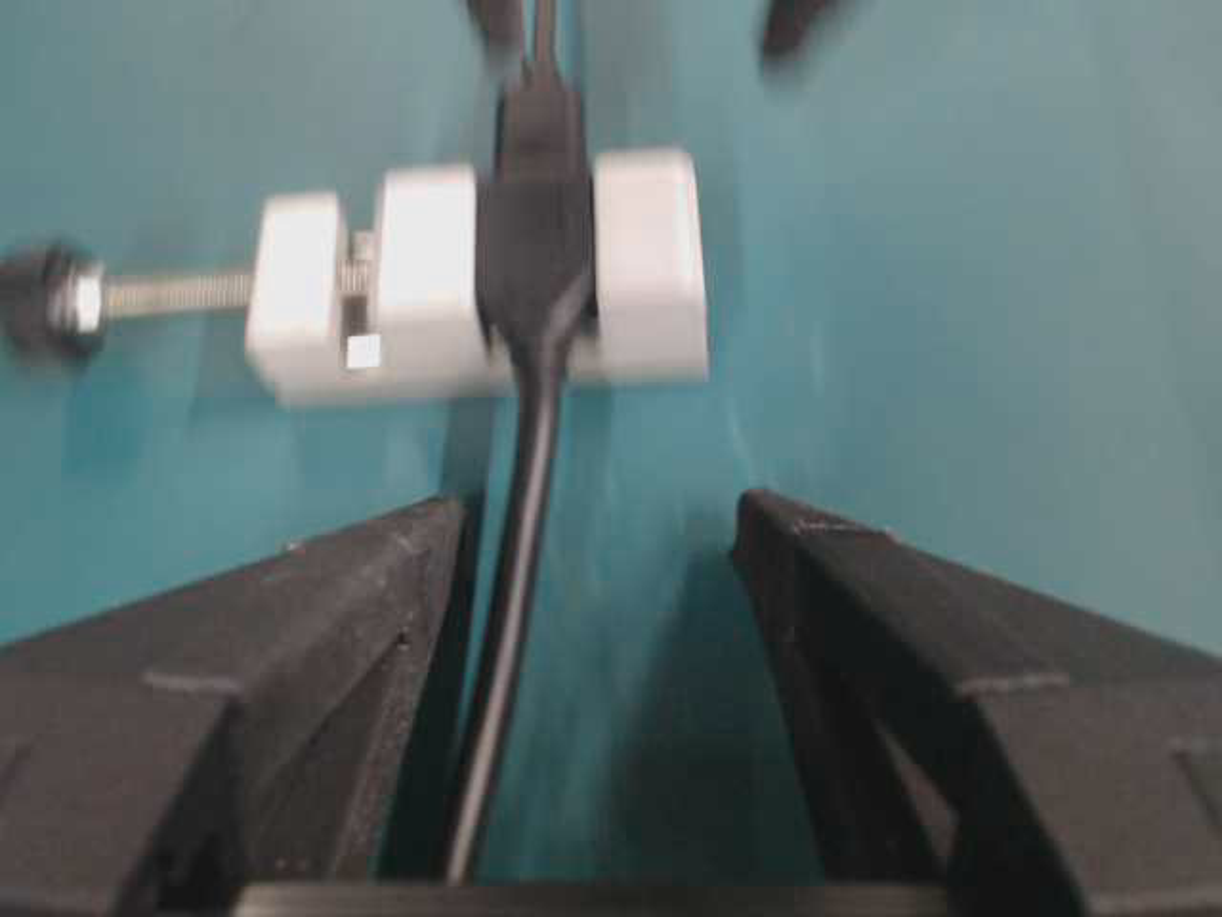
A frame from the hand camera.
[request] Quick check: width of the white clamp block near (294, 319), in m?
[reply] 0.012
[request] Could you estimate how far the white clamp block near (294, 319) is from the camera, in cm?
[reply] 17.1
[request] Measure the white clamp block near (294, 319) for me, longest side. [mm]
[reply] 30
